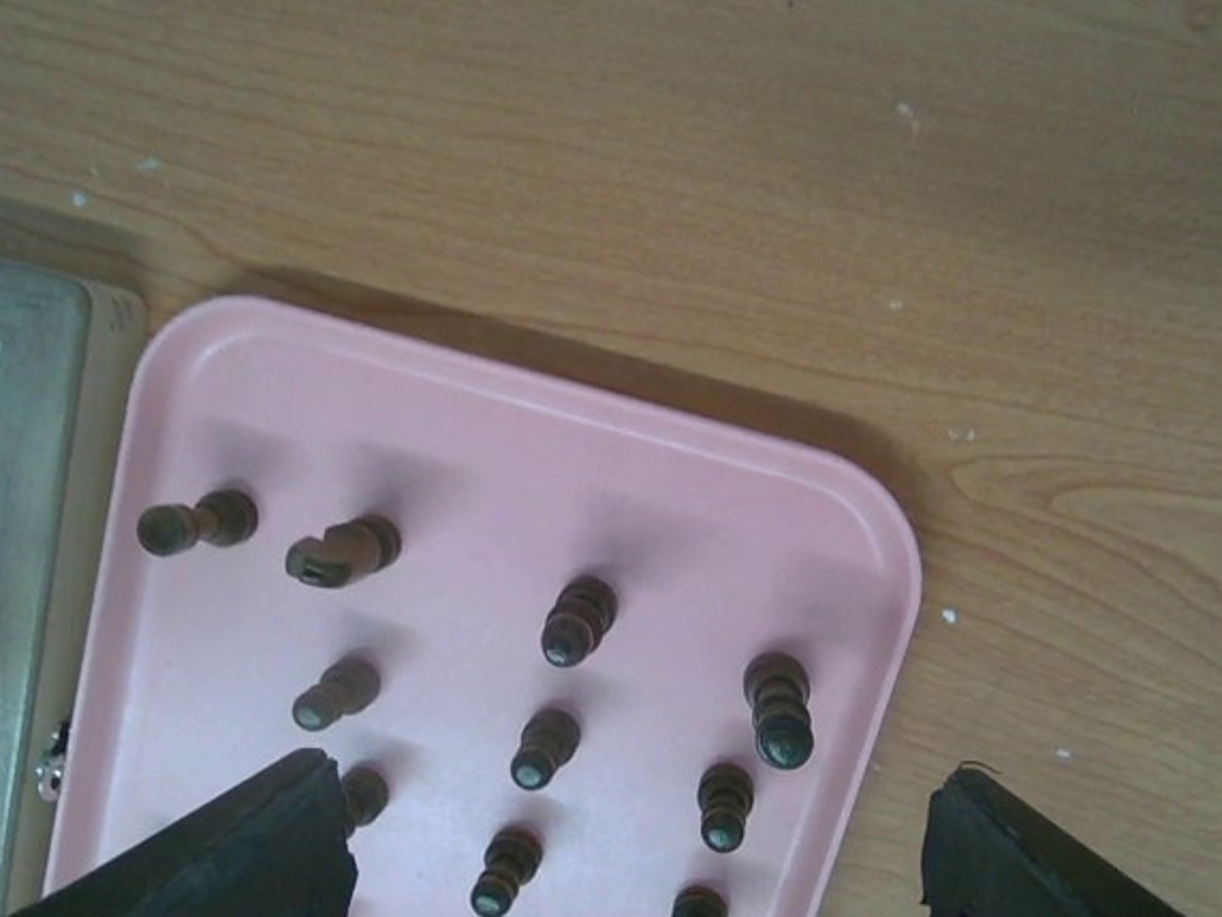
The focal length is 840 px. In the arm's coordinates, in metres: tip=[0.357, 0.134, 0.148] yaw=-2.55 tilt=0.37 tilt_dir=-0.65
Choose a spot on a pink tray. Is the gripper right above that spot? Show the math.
Pink tray: at (744, 544)
Spot straight below the gripper: (708, 588)
Error right in the picture ~ 0.009 m
Error up in the picture ~ 0.012 m
Picture right, in the arm's axes = (cos(yaw), sin(yaw)) = (cos(-2.55), sin(-2.55)) = (-0.830, -0.558)
Picture up, in the arm's axes = (-sin(yaw), cos(yaw)) = (0.558, -0.830)
Move = error right * picture right + error up * picture up = 0.009 * (-0.830, -0.558) + 0.012 * (0.558, -0.830) = (-0.001, -0.015) m
Goal = tip + move = (0.357, 0.134) + (-0.001, -0.015) = (0.356, 0.119) m
Distance to move = sqrt((-0.001)**2 + (-0.015)**2) = 0.015 m
Lined up (within 0.02 m)? 0.015 < 0.02, so yes
